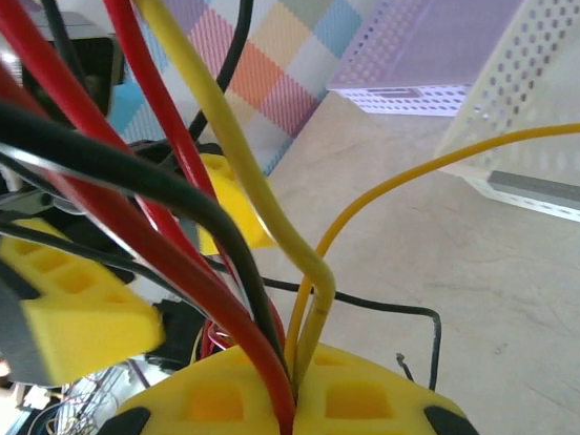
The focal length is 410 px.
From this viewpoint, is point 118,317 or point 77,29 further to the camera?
point 77,29

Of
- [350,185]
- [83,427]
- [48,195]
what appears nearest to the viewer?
[48,195]

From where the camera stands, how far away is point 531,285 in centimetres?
34.8

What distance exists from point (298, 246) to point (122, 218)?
0.027 metres

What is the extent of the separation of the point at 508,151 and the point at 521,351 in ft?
0.628

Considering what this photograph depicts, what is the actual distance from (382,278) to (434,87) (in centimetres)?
21.4

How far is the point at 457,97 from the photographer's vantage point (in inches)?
17.36

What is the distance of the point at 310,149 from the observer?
27.97 inches

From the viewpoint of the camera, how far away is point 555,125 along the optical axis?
391mm

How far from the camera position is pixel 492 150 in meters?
0.408

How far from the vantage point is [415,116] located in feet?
1.804

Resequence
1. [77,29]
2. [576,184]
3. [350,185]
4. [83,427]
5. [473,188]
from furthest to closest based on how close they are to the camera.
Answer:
[83,427] → [350,185] → [473,188] → [576,184] → [77,29]

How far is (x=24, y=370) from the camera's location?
0.140 m

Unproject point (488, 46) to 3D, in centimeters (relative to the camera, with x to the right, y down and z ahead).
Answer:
(24.4, -21.1, 50.6)

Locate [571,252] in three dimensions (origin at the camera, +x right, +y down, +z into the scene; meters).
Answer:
(0.227, 0.028, 0.337)

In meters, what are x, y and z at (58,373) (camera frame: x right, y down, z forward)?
(-0.073, 0.049, 0.129)

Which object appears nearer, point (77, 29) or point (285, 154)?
point (77, 29)

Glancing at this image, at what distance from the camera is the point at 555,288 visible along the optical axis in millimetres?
334

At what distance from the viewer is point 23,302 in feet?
0.395

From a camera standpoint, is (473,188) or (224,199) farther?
(473,188)

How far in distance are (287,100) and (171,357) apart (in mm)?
517

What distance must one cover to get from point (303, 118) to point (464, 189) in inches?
17.34

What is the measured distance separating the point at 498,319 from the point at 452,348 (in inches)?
1.86
